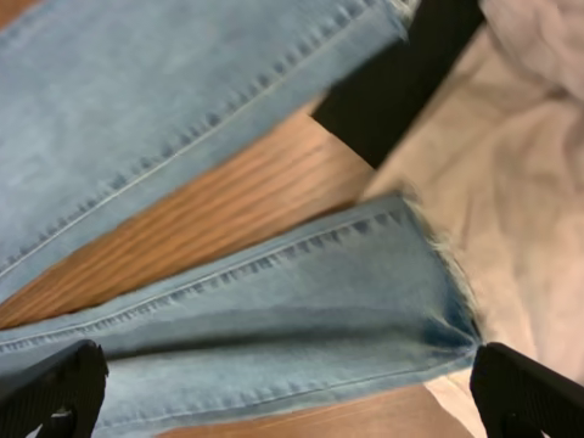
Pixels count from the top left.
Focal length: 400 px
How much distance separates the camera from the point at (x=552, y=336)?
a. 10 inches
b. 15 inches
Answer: a. 10 inches
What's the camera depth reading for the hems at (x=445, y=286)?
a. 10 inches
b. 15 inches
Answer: a. 10 inches
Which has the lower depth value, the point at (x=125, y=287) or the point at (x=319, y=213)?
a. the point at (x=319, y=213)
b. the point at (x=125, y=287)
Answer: a. the point at (x=319, y=213)
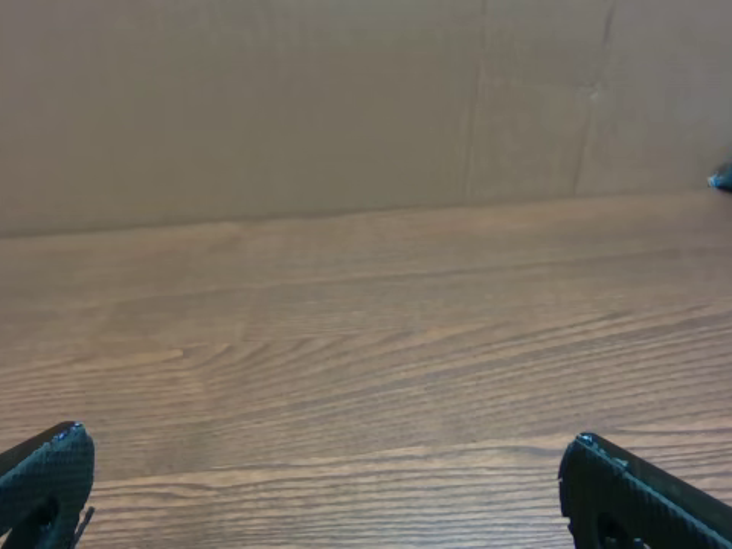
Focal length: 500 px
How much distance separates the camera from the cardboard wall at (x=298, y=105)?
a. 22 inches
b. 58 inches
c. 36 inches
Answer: a. 22 inches
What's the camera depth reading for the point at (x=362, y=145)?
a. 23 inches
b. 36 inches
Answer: a. 23 inches
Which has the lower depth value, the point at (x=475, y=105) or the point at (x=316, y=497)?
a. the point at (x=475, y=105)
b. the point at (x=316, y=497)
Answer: b. the point at (x=316, y=497)
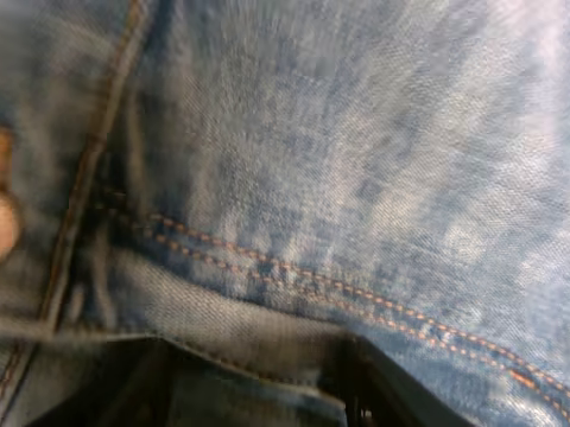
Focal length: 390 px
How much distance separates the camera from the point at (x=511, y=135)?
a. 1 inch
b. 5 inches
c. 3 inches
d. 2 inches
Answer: b. 5 inches
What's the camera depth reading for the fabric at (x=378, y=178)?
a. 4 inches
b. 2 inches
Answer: a. 4 inches
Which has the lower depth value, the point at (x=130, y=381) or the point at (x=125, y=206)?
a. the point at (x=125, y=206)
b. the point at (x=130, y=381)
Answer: b. the point at (x=130, y=381)
